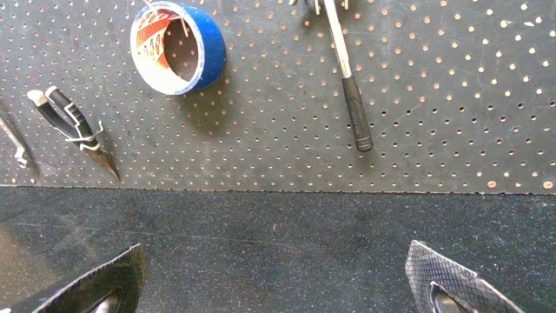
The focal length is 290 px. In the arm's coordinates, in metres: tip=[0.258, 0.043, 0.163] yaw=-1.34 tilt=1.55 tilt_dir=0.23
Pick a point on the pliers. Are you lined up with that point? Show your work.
Pliers: at (76, 126)
Spot straight below the gripper: below the image
Gap right in the image ≈ -0.294 m
Gap up in the image ≈ 0.290 m
Image right, in the arm's axes = (cos(yaw), sin(yaw)) = (cos(-1.34), sin(-1.34)) = (0.229, -0.973)
Image up, in the arm's axes = (-sin(yaw), cos(yaw)) = (0.973, 0.229)
Move = gap right · image right + gap up · image up = -0.294 · (0.229, -0.973) + 0.290 · (0.973, 0.229) = (0.215, 0.352) m
New position = tip + move = (0.258, 0.043) + (0.215, 0.352) = (0.473, 0.395) m
Length of the move = √(0.215² + 0.352²) = 0.412 m
Lined up (within 0.02 m)? 0.412 ≥ 0.02, so no
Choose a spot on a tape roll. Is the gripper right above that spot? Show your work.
Tape roll: at (178, 48)
Spot straight below the gripper: below the image
Gap right in the image ≈ -0.122 m
Gap up in the image ≈ 0.296 m
Image right, in the arm's axes = (cos(yaw), sin(yaw)) = (cos(-1.34), sin(-1.34)) = (0.229, -0.973)
Image up, in the arm's axes = (-sin(yaw), cos(yaw)) = (0.973, 0.229)
Move = gap right · image right + gap up · image up = -0.122 · (0.229, -0.973) + 0.296 · (0.973, 0.229) = (0.260, 0.186) m
New position = tip + move = (0.258, 0.043) + (0.260, 0.186) = (0.518, 0.229) m
Length of the move = √(0.260² + 0.186²) = 0.320 m
Lined up (within 0.02 m)? 0.320 ≥ 0.02, so no
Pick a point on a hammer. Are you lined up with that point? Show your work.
Hammer: at (347, 74)
Spot straight below the gripper: below the image
Gap right in the image ≈ 0.072 m
Gap up in the image ≈ 0.243 m
Image right, in the arm's axes = (cos(yaw), sin(yaw)) = (cos(-1.34), sin(-1.34)) = (0.229, -0.973)
Image up, in the arm's axes = (-sin(yaw), cos(yaw)) = (0.973, 0.229)
Move = gap right · image right + gap up · image up = 0.072 · (0.229, -0.973) + 0.243 · (0.973, 0.229) = (0.253, -0.014) m
New position = tip + move = (0.258, 0.043) + (0.253, -0.014) = (0.511, 0.029) m
Length of the move = √(0.253² + (-0.014)²) = 0.253 m
Lined up (within 0.02 m)? 0.253 ≥ 0.02, so no
